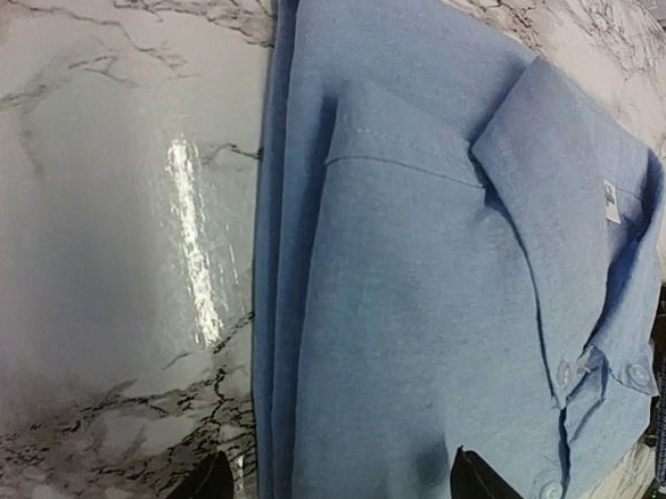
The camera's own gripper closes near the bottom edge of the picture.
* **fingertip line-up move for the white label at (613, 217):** 5.0 inches to the right, 2.0 inches up
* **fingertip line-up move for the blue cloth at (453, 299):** 1.2 inches to the right, 1.5 inches up
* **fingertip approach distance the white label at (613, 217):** 3.3 inches
